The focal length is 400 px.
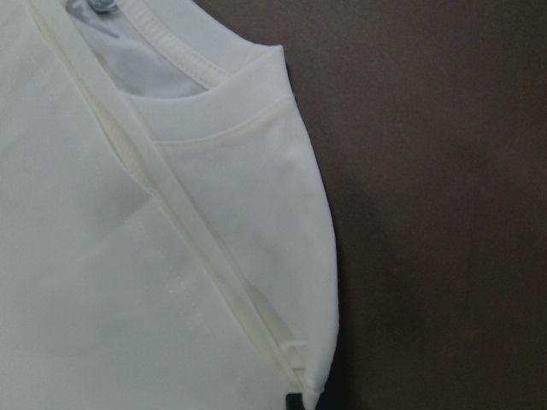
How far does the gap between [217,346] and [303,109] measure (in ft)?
0.35

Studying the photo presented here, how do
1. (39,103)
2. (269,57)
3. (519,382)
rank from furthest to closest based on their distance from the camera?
(39,103) → (269,57) → (519,382)

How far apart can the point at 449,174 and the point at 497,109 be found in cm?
3.1

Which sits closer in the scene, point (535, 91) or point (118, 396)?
point (535, 91)

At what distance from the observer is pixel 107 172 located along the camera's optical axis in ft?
0.62

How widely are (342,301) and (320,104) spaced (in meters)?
0.08

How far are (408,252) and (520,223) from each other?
4.1 cm

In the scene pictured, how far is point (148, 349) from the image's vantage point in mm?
175

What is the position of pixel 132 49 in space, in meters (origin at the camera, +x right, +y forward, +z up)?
(-0.069, 0.191, 0.075)

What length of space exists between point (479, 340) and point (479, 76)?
0.333 ft

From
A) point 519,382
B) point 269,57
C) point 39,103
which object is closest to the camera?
point 519,382

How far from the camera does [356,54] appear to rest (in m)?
0.17

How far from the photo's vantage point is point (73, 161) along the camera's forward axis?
0.19 metres

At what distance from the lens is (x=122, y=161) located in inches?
7.37

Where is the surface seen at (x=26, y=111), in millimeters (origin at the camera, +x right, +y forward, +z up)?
(-127, 202, 47)

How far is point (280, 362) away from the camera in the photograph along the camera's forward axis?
0.16 m

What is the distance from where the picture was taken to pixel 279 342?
0.16 m

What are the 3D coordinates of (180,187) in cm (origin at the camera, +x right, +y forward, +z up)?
(-4.3, 18.0, 0.7)

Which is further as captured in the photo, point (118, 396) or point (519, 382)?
point (118, 396)

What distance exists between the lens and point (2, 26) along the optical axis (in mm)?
212

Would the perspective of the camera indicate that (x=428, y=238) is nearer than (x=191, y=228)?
Yes

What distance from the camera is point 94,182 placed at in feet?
0.62

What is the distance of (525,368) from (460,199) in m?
0.07
